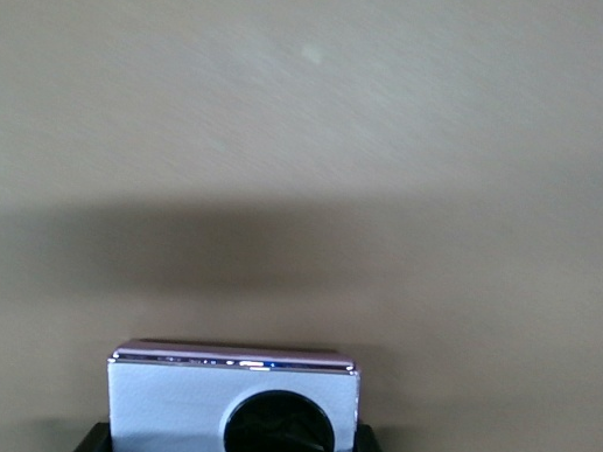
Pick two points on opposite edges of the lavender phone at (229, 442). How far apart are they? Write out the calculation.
Physical size: about 7.1 cm
Edges: (113, 442), (352, 442)
Size in pixels = 352 - 113 = 239 px
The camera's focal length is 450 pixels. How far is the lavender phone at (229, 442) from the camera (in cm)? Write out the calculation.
Depth = focal length * physical size / size in pixels = 450 * 7.1 / 239 = 13.4 cm
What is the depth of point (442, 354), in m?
0.140
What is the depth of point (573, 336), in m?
0.137
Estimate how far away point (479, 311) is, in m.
0.137
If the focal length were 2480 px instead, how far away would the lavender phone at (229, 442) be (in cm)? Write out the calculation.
Depth = focal length * physical size / size in pixels = 2480 * 7.1 / 239 = 73.7 cm
